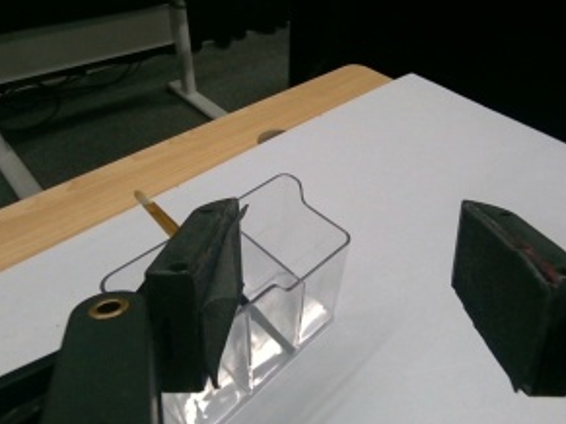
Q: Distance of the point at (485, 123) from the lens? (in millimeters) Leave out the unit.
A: 512
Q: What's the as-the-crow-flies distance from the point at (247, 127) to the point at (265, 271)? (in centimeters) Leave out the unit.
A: 30.4
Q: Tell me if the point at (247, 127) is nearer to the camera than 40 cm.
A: no
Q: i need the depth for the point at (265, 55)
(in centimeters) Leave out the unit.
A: 223.6
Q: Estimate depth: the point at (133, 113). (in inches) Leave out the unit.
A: 69.7
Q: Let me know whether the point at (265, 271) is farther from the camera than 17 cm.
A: yes
